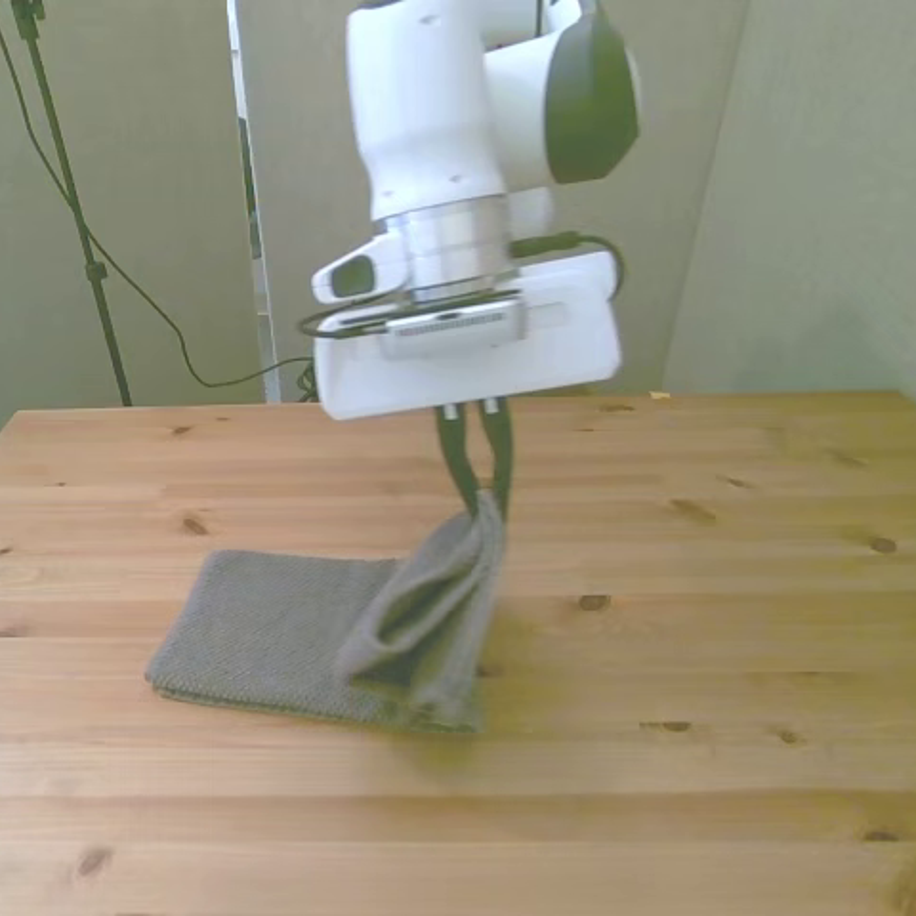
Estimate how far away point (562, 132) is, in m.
0.492
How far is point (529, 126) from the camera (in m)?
0.497
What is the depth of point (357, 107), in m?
0.461
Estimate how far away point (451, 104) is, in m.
0.439
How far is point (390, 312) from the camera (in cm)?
49.1
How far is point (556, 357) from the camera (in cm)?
48.9
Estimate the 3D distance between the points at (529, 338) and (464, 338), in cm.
4.2
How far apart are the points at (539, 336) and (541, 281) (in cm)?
3.5
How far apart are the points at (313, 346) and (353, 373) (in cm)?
3.3
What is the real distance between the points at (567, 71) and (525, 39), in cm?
19.2
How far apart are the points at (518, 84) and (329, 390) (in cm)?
23.6
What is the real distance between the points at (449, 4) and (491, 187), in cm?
10.4
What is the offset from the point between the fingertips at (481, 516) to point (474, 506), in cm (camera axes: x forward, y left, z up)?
-1.3, 0.8, 0.8
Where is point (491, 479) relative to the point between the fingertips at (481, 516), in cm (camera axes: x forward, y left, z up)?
-2.0, -0.3, 2.7
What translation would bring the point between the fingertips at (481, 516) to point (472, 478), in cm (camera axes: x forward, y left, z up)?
-1.8, 1.0, 2.8
